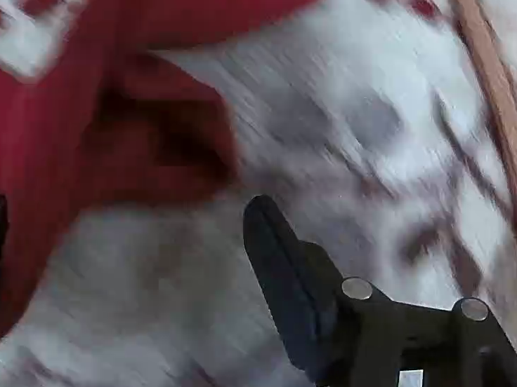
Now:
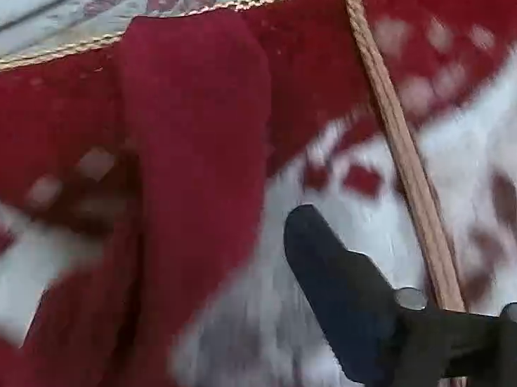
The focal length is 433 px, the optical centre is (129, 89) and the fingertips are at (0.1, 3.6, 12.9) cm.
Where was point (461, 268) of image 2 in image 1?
out of view
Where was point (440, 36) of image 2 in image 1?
out of view
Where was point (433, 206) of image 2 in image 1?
[490, 39]
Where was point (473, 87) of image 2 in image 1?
out of view
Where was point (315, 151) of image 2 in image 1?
out of view
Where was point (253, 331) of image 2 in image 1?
[321, 113]
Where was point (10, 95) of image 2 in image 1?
out of view
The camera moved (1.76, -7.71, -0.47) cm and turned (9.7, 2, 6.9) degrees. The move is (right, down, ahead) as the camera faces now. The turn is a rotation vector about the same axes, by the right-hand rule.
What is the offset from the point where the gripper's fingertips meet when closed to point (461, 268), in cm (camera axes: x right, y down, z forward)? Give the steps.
Same point in image 1: out of view, so can't triangulate
Estimated depth ≈ 14.7 cm
Right of the camera ≈ 15.8 cm
Down from the camera ≈ 8.5 cm
From the fingertips = (right, down, depth) - fingertips = (15.8, 8.5, 14.7) - (0.1, 3.6, 12.9) = (15.7, 4.9, 1.8) cm
Is that point where the fingertips would close? no
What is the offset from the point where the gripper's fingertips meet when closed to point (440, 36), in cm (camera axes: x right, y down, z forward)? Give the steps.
Same point in image 1: out of view, so can't triangulate
Estimated depth ≈ 20.5 cm
Right of the camera ≈ 18.4 cm
Down from the camera ≈ -3.1 cm
From the fingertips = (right, down, depth) - fingertips = (18.4, -3.1, 20.5) - (0.1, 3.6, 12.9) = (18.3, -6.7, 7.6) cm
Is that point where the fingertips would close? no
